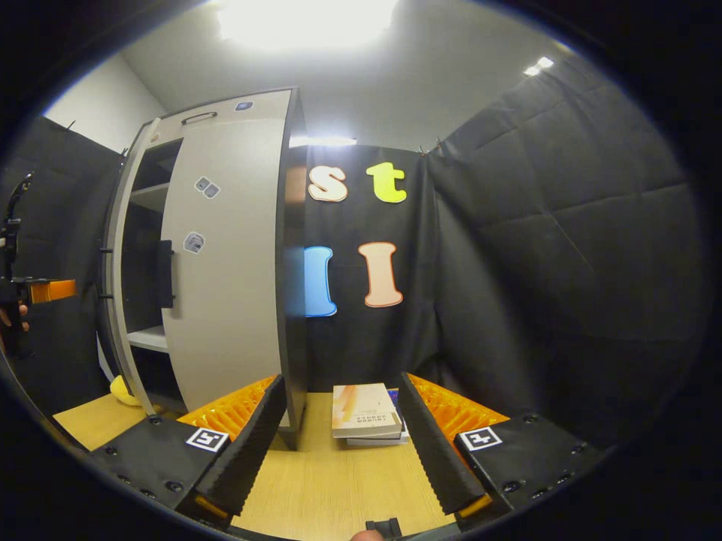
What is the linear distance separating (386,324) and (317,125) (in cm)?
138.1

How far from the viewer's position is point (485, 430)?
0.213ft

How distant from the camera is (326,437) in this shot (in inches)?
19.94

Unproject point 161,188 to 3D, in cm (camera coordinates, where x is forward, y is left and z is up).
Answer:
(39.7, 48.2, 23.5)

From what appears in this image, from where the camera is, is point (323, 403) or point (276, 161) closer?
point (276, 161)

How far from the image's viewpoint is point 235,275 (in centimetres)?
39.9

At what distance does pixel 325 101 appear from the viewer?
122.0 centimetres

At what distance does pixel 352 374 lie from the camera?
905 millimetres

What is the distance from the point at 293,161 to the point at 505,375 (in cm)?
96.5

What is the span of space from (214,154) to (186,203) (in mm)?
138

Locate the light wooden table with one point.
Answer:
(326, 489)

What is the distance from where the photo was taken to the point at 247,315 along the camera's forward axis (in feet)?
1.321

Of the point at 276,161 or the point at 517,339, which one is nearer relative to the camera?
the point at 276,161

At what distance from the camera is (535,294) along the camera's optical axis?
1.903ft

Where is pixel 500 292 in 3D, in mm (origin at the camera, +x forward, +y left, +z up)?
(718, -482, -82)

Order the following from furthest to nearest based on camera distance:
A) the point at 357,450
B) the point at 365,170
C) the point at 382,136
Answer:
the point at 382,136
the point at 365,170
the point at 357,450

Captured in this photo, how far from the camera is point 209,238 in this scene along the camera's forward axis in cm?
38.5

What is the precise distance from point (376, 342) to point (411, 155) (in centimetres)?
112.1
